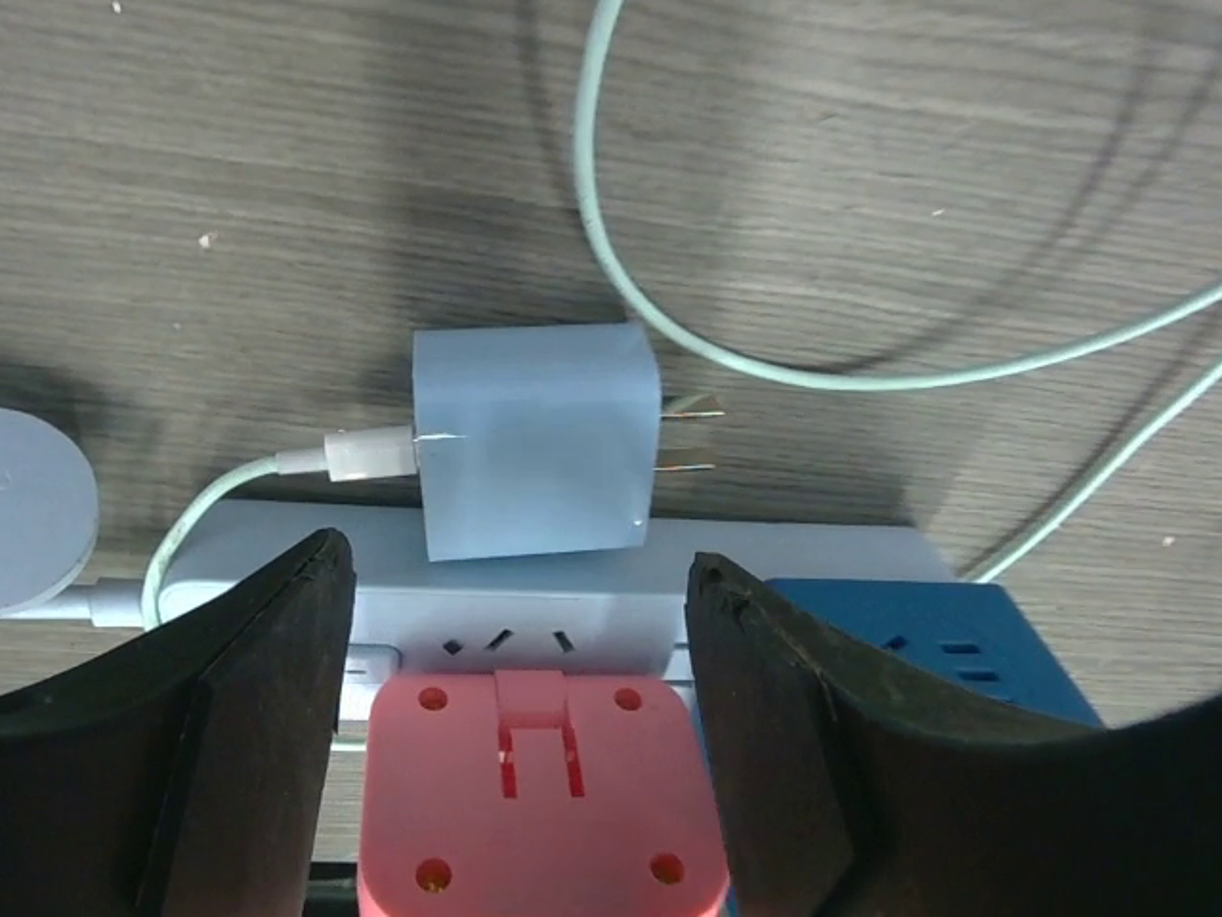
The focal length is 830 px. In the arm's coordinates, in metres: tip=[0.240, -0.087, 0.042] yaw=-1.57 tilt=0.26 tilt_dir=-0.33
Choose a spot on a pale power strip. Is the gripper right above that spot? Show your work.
Pale power strip: pixel (573, 612)
Spot straight below the gripper: (516, 542)
Gap right in the picture ≈ 0.012 m
Gap up in the picture ≈ -0.019 m
Picture right, in the arm's axes = (cos(yaw), sin(yaw)) = (cos(-1.57), sin(-1.57)) = (0.001, -1.000)
Picture up, in the arm's axes = (-sin(yaw), cos(yaw)) = (1.000, 0.001)
Move = gap right * picture right + gap up * picture up = 0.012 * (0.001, -1.000) + (-0.019) * (1.000, 0.001) = (-0.019, -0.012) m
Target = tip + move = (0.240, -0.087) + (-0.019, -0.012) = (0.221, -0.099) m
Length of the move = sqrt((-0.019)^2 + (-0.012)^2) = 0.022 m
Lined up (within 0.02 m)? 0.022 >= 0.02, so no
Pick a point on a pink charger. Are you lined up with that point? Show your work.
Pink charger: pixel (539, 803)
Spot straight below the gripper: (516, 542)
Gap right in the picture ≈ 0.002 m
Gap up in the picture ≈ -0.032 m
Picture right, in the arm's axes = (cos(yaw), sin(yaw)) = (cos(-1.57), sin(-1.57)) = (0.001, -1.000)
Picture up, in the arm's axes = (-sin(yaw), cos(yaw)) = (1.000, 0.001)
Move = gap right * picture right + gap up * picture up = 0.002 * (0.001, -1.000) + (-0.032) * (1.000, 0.001) = (-0.032, -0.002) m
Target = tip + move = (0.240, -0.087) + (-0.032, -0.002) = (0.208, -0.089) m
Length of the move = sqrt((-0.032)^2 + (-0.002)^2) = 0.032 m
Lined up (within 0.02 m)? 0.032 >= 0.02, so no
